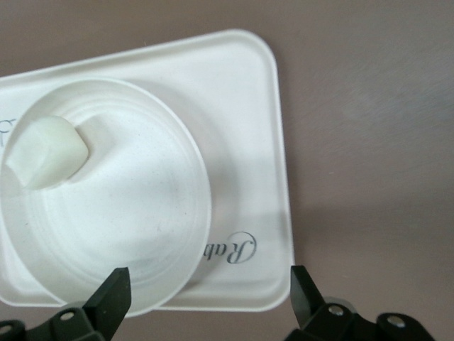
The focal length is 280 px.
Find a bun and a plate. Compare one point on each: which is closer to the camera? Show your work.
Bun: pixel (46, 153), depth: about 21.1 cm
Plate: pixel (128, 234), depth: about 24.7 cm
Depths: 21.1 < 24.7
Closer: bun
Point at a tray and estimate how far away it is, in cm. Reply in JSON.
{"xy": [241, 107], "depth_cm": 21.7}
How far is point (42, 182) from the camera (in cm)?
22.4
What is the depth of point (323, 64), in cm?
20.6
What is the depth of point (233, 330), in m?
0.24
